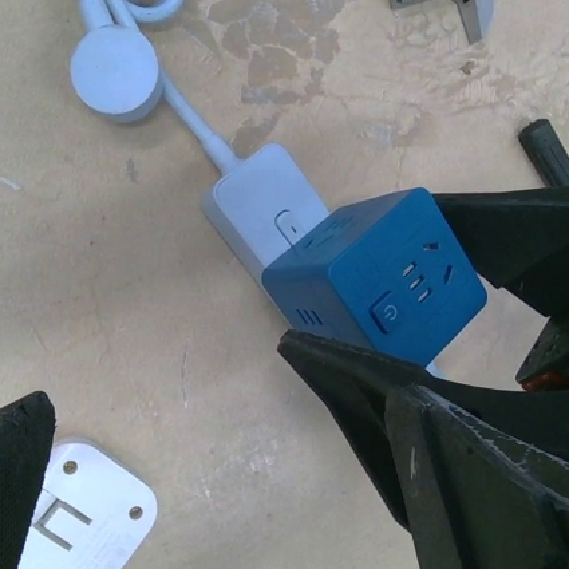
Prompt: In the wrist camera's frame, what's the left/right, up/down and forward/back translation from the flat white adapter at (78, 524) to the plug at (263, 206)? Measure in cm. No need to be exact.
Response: 8 cm right, 14 cm up and 2 cm forward.

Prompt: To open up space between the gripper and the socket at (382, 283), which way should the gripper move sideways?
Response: Left.

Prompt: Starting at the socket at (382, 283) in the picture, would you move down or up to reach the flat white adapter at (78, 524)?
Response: Down.

